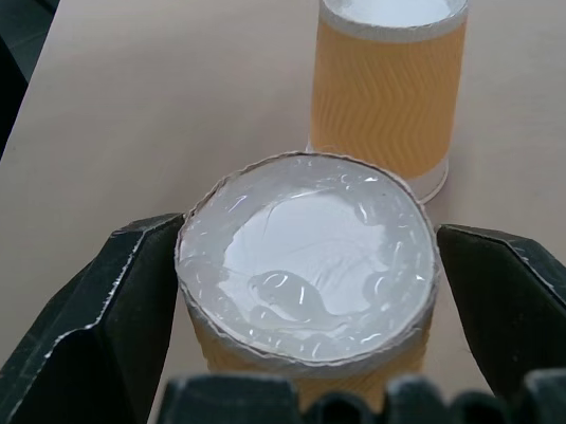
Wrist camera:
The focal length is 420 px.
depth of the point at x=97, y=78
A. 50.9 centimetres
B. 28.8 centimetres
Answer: B.
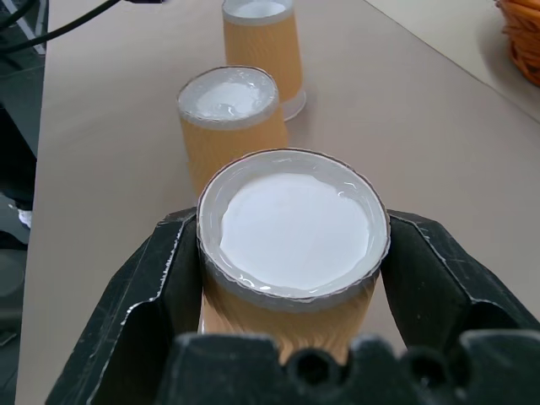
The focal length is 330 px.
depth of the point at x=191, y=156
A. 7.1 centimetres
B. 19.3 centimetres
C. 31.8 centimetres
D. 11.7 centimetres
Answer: B.
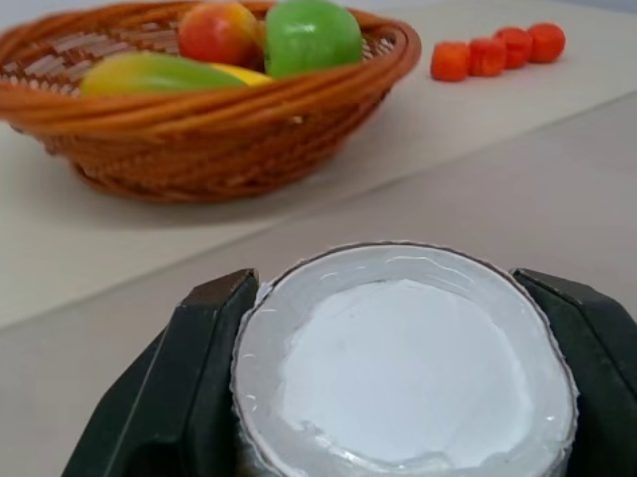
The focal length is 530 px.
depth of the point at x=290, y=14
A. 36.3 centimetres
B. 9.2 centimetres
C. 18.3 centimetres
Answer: A.
